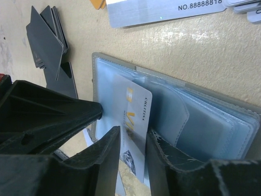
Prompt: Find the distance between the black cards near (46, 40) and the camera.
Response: Approximately 8.8 inches.

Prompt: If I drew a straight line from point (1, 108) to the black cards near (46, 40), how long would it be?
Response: Looks like 4.9 inches.

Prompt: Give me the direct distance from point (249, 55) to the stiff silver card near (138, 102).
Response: They're about 3.0 inches apart.

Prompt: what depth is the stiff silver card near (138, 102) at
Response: Close to 5.2 inches.

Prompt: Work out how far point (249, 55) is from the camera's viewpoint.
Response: 3.6 inches from the camera.

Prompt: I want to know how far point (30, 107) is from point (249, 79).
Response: Just about 6.3 inches.

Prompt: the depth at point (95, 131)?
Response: The depth is 8.2 inches.

